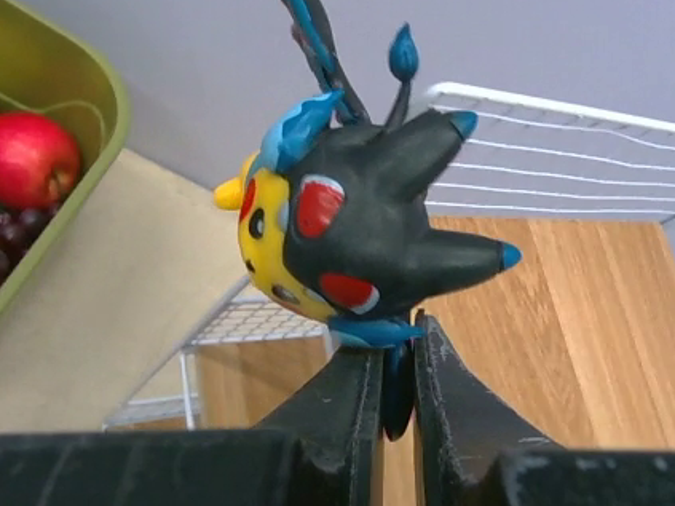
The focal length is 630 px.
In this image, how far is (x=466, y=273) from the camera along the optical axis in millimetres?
104

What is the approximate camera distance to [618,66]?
41.6cm

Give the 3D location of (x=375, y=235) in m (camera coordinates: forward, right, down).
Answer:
(0.103, 0.006, -0.003)

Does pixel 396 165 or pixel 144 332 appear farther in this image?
pixel 144 332

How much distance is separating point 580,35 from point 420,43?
0.371 feet

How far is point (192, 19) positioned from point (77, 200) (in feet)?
0.558

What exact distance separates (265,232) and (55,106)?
49.6cm

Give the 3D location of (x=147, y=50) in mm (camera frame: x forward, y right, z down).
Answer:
(535, -157, -169)

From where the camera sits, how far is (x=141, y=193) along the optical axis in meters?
0.639

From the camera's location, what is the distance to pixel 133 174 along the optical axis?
64.4cm

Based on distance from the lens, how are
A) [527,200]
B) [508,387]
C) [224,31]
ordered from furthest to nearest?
[224,31], [527,200], [508,387]

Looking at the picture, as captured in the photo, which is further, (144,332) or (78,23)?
(144,332)

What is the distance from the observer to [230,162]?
0.628 metres

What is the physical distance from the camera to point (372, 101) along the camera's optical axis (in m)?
0.510

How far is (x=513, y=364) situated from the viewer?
8.53 inches

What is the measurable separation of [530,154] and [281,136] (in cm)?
11.2

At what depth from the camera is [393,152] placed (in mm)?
104
